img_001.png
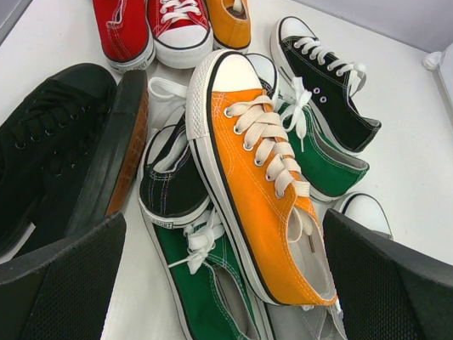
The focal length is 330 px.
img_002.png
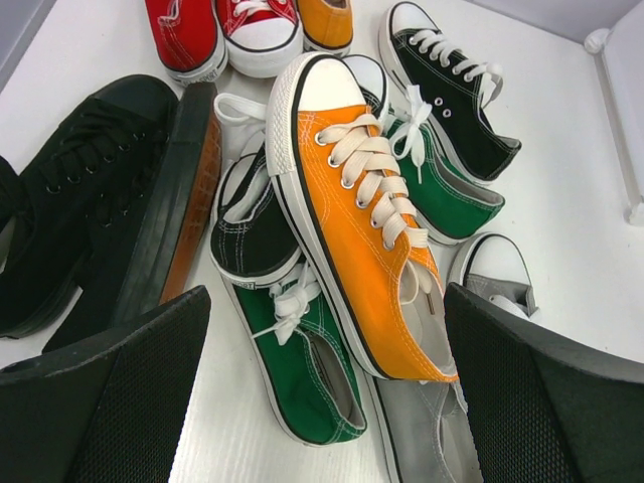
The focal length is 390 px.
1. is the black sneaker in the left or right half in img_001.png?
right
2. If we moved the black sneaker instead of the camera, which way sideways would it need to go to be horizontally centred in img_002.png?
right
